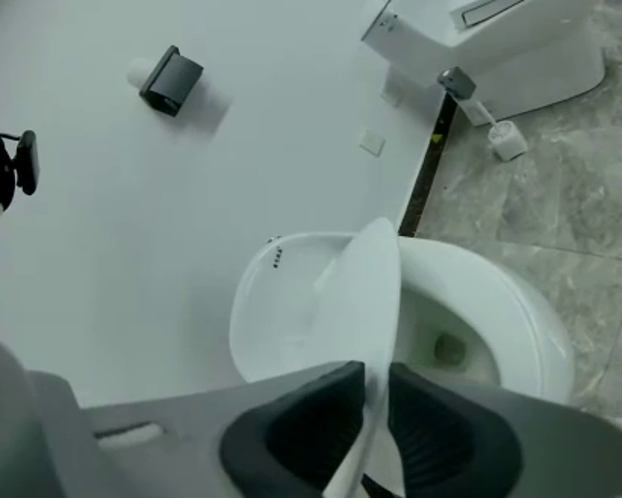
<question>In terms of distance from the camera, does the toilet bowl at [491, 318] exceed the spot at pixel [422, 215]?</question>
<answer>No.</answer>
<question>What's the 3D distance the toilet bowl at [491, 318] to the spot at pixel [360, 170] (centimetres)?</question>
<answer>Just about 78.0 cm.</answer>
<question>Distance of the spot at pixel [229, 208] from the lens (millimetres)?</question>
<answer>Estimated at 761 mm.</answer>
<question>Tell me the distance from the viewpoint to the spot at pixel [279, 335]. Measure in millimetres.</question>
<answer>Maybe 527 mm.</answer>
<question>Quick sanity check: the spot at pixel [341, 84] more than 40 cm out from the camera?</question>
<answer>Yes.</answer>
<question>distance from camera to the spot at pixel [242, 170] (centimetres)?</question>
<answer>75.5 cm.</answer>
